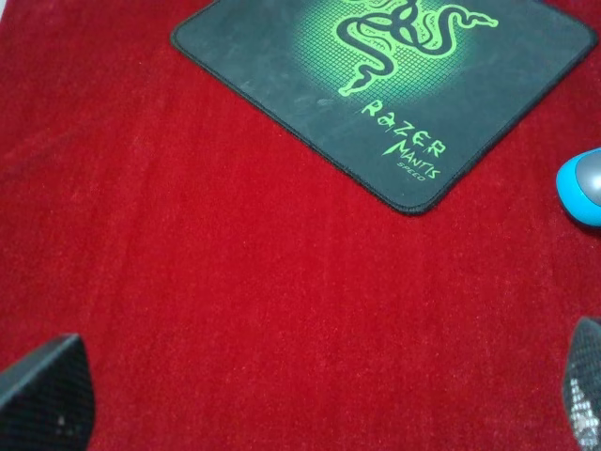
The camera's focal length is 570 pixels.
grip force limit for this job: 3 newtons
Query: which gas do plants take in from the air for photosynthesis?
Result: carbon dioxide
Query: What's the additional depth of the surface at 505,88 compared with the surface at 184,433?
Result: Approx. 11.8 cm.
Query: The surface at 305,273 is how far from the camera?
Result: Approx. 37.8 cm.
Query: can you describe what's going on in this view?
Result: a red cloth covers the surface, with a dark razer mat lying at the top and a blue and grey object partly cut off at the right edge. the gripper's two dark textured fingers show at the bottom corners, and there's nothing between them but cloth.
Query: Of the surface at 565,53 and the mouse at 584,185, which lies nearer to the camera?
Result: The mouse at 584,185.
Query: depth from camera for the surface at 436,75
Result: Approx. 45.9 cm.
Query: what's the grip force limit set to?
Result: 3 newtons
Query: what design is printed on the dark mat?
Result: intertwined green snakes
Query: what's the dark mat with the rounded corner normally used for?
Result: it gives a computer mouse a smooth surface to slide on.
